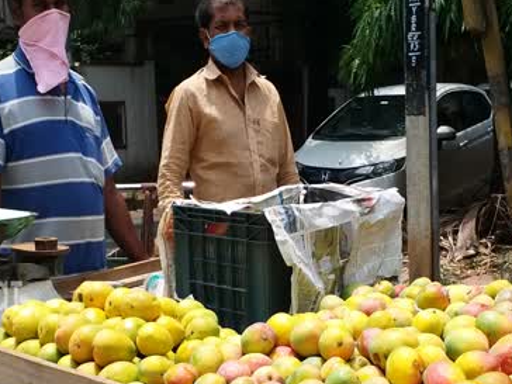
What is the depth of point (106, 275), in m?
3.410
